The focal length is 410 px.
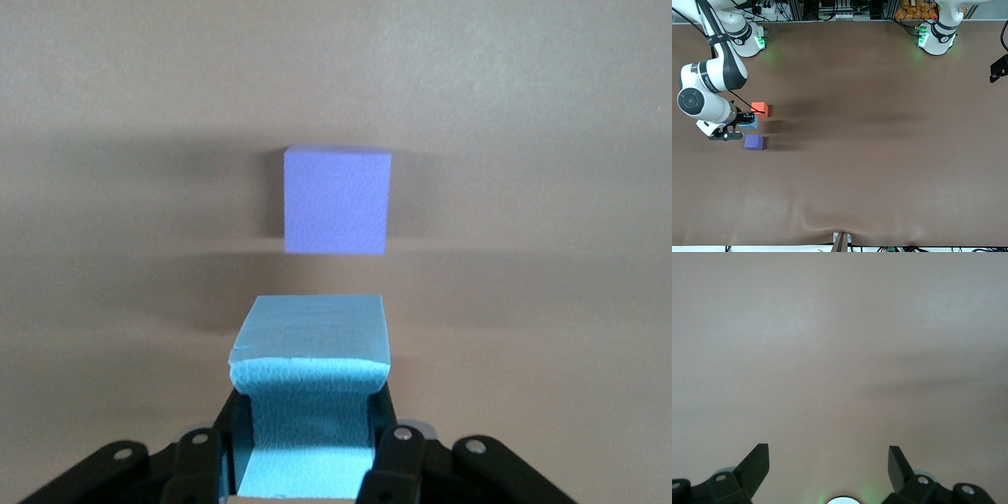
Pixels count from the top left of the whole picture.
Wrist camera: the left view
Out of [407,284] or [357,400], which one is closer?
[357,400]

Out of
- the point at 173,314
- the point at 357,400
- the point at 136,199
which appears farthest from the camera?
the point at 173,314

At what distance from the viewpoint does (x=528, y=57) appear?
0.26 metres

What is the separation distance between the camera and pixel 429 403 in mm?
350

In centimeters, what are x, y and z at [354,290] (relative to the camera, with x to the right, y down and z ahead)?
(1.2, 2.9, 31.4)

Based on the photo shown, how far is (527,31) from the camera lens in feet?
0.83

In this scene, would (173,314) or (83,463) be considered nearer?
(83,463)

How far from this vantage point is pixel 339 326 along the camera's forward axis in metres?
0.16

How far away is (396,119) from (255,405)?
204 mm

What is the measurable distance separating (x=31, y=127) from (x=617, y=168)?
1.328 ft

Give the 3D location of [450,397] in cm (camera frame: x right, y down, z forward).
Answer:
(9.6, 12.4, 34.8)

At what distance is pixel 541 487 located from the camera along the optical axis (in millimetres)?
92

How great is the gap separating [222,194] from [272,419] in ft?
0.61

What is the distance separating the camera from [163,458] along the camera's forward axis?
0.376 ft

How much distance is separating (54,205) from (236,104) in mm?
153

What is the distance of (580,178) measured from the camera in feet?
0.94

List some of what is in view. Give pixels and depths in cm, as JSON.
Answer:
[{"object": "block", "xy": [309, 403], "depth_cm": 14.1}]

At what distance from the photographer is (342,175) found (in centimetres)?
22.4
